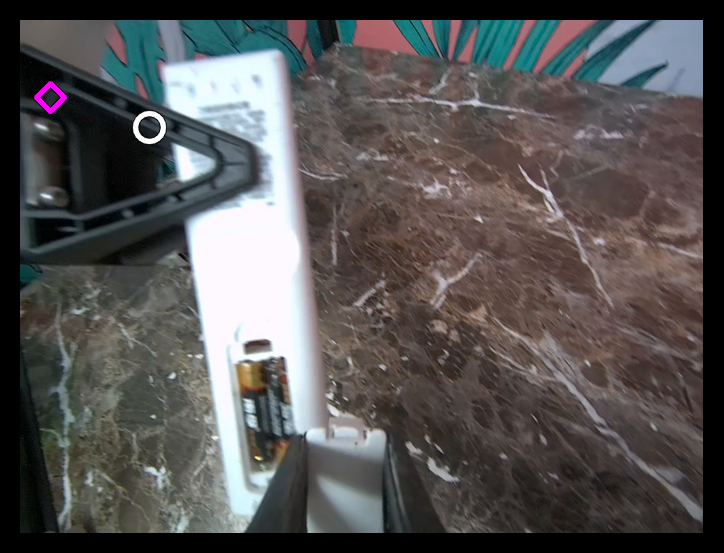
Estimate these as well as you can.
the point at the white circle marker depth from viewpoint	10.0 centimetres.
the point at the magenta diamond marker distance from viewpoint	8.9 centimetres.
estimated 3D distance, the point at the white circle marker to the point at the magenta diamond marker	2.8 centimetres.
